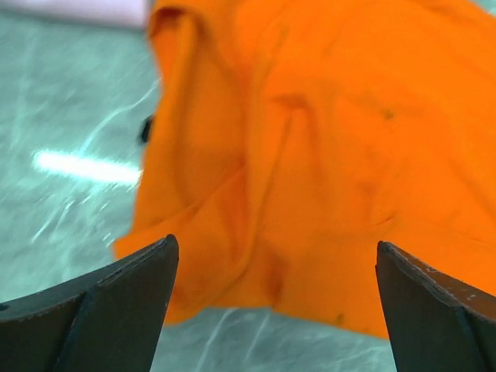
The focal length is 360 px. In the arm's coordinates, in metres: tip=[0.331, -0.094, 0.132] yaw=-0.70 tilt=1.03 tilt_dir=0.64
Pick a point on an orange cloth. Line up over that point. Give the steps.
Orange cloth: pixel (337, 120)
Going straight down, the gripper lands at: (233, 245)
Gap right in the picture ≈ 0.085 m
Gap up in the picture ≈ 0.101 m
Picture right, in the arm's axes = (cos(yaw), sin(yaw)) = (cos(-0.70), sin(-0.70)) = (0.765, -0.644)
Picture up, in the arm's axes = (-sin(yaw), cos(yaw)) = (0.644, 0.765)
Move = gap right × picture right + gap up × picture up = 0.085 × (0.765, -0.644) + 0.101 × (0.644, 0.765) = (0.130, 0.023) m
Target = tip + move = (0.331, -0.094) + (0.130, 0.023) = (0.461, -0.071) m
Distance to move = √(0.130² + 0.023²) = 0.132 m
Lined up to begin with (within 0.02 m)? 0.132 ≥ 0.02, so no
